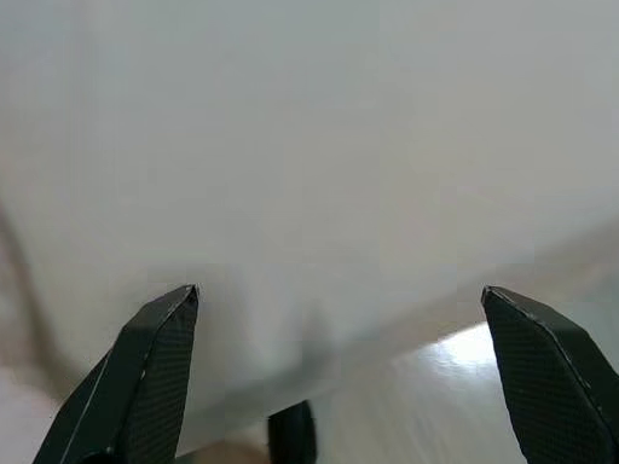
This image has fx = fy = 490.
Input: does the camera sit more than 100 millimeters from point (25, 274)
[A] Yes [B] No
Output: A
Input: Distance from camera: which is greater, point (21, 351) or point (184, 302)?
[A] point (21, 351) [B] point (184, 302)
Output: A
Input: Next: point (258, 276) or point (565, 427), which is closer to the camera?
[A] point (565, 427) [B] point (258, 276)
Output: A
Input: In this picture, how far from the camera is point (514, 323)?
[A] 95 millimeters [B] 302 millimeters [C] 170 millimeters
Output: A
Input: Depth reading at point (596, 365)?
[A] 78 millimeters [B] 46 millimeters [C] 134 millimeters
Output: A
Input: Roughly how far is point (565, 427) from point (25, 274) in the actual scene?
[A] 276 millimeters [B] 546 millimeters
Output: A
